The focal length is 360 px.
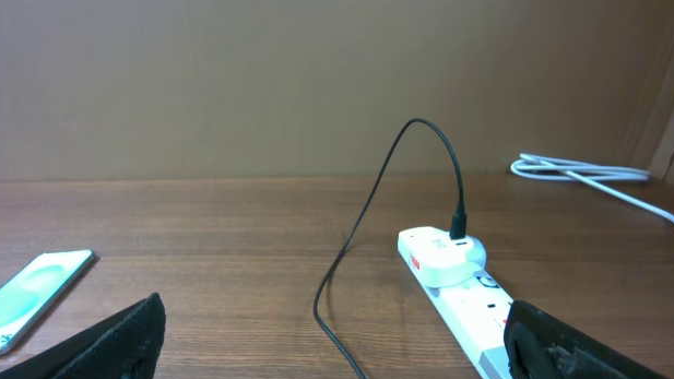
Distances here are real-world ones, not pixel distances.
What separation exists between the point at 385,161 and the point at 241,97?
26.0 cm

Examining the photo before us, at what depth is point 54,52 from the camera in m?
0.541

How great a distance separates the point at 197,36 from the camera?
531mm

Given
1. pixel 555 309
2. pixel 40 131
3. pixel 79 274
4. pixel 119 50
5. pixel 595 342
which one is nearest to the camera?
pixel 595 342

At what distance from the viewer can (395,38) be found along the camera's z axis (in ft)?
1.753

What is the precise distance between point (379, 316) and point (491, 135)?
409mm

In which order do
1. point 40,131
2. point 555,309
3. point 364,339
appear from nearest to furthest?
point 364,339, point 555,309, point 40,131

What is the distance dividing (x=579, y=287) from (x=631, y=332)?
58mm

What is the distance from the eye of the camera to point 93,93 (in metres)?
0.569

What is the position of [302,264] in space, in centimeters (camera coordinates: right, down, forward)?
(-4.0, 8.6, 40.7)

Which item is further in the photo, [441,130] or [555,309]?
[441,130]

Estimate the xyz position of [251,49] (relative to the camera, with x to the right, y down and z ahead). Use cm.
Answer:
(-13.1, -21.5, 54.0)

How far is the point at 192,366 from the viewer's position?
0.290 metres

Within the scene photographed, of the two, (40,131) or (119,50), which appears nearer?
(119,50)

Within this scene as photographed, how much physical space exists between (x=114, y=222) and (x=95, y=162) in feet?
0.619

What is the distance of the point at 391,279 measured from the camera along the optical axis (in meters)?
0.382

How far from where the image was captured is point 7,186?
2.049 feet

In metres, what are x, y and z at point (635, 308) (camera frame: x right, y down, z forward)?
(0.284, 0.113, 0.336)

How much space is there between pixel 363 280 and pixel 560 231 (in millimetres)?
275

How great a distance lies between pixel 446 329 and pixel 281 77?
43.0 cm

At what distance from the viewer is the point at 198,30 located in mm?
527

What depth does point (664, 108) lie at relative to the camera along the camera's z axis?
1.897ft

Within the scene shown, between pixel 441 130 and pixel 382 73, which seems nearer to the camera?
pixel 382 73
